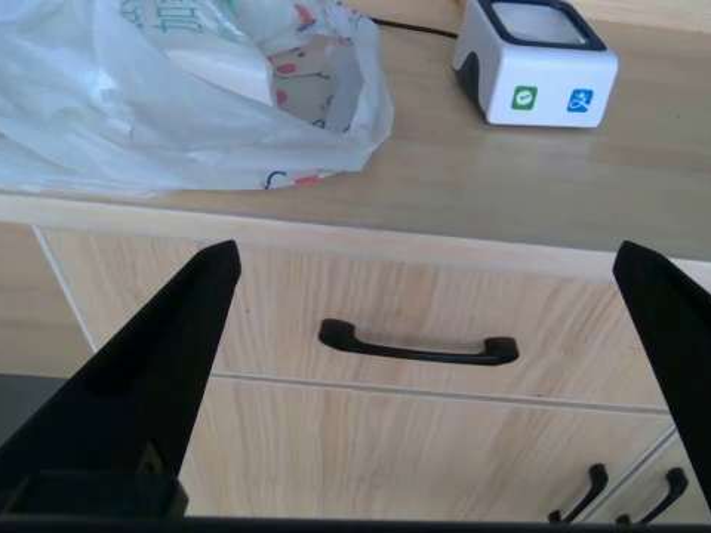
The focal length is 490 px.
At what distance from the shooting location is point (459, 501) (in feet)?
1.483

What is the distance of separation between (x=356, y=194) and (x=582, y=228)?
130 mm

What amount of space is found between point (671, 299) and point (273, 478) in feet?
1.358

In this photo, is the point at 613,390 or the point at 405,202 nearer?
the point at 405,202

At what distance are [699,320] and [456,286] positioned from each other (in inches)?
6.80

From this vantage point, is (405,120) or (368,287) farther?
(405,120)

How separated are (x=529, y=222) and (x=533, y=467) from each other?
0.799 ft

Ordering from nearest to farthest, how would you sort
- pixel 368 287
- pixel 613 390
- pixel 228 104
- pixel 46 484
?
pixel 46 484, pixel 228 104, pixel 368 287, pixel 613 390

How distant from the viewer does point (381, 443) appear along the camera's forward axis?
15.02 inches

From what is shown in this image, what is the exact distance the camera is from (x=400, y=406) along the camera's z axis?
0.344 m

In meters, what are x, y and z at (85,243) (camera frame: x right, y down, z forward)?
(-0.140, -0.012, 0.262)

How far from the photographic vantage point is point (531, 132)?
34.5cm

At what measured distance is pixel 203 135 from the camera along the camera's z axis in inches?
8.74

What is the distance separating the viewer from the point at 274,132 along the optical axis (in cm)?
22.9

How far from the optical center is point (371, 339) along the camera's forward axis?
0.300 m

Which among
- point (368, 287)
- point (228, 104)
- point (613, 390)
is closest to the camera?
point (228, 104)

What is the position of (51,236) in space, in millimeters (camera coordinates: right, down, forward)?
(-155, -15, 260)

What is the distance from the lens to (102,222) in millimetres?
249

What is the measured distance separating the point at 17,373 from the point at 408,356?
1.277m

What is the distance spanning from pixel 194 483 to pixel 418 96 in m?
0.405

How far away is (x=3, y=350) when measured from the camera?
46.53 inches

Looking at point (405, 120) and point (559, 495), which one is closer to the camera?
point (405, 120)

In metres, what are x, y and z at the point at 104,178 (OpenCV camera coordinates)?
(-0.122, -0.043, 0.245)
